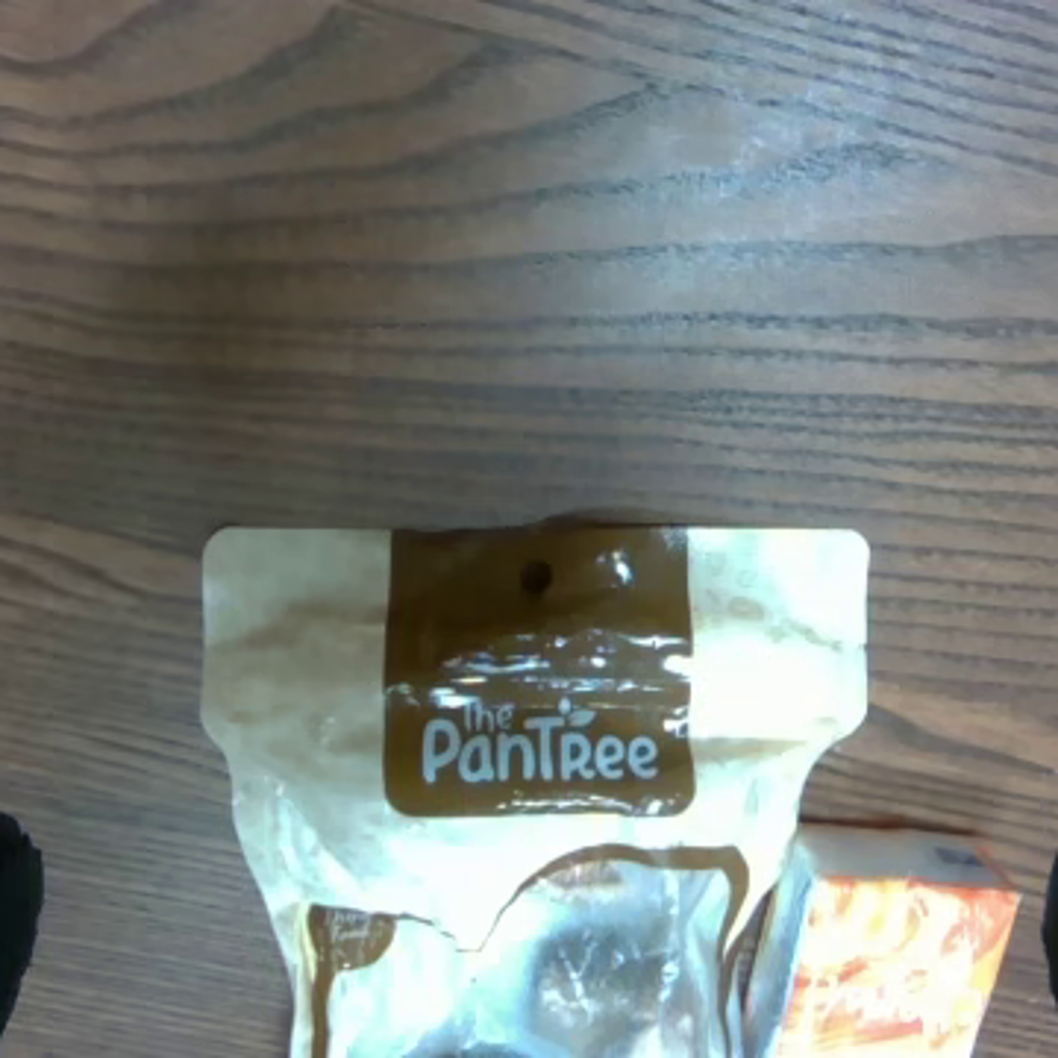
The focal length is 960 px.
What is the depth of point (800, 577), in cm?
22.1
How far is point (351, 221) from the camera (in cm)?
20.2
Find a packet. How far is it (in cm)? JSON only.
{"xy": [891, 915], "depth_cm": 22.8}
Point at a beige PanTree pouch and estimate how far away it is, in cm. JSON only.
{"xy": [527, 709], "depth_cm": 21.2}
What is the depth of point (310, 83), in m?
0.194
